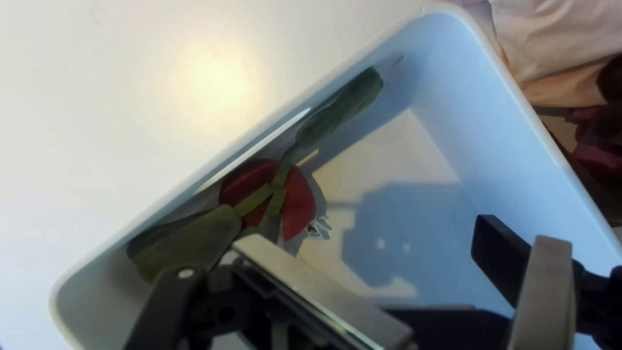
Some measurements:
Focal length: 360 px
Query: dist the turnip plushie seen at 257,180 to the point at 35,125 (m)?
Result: 0.236 m or so.
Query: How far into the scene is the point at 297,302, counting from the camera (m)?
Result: Looks like 0.087 m.
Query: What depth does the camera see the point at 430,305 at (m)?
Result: That's 0.377 m.
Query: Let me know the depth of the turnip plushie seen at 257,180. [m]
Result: About 0.301 m from the camera.
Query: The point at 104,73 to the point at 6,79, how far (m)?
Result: Around 0.095 m.
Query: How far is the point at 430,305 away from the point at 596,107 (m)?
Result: I'd say 0.243 m.
